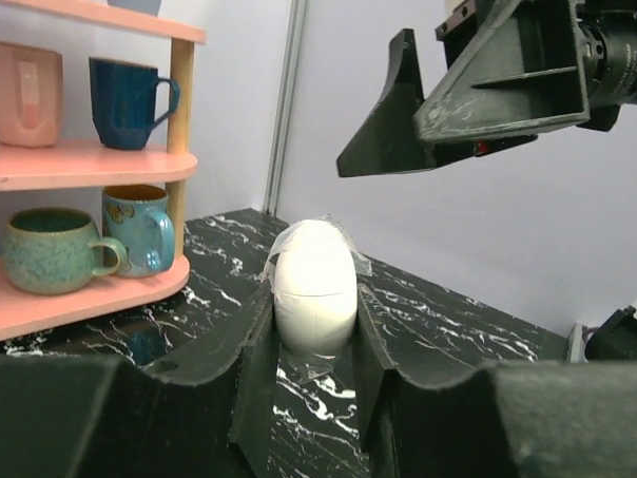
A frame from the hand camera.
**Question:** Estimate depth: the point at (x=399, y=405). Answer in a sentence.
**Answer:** In camera coordinates, the point at (x=399, y=405) has a depth of 7.2 centimeters.

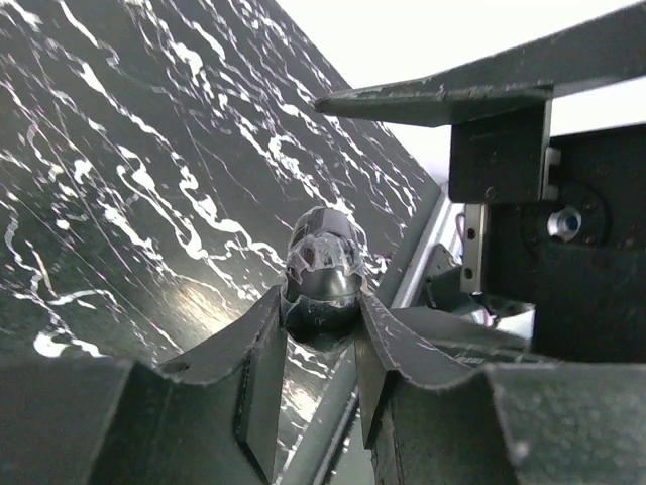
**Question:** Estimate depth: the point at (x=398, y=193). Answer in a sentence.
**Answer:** In camera coordinates, the point at (x=398, y=193) has a depth of 60.6 centimeters.

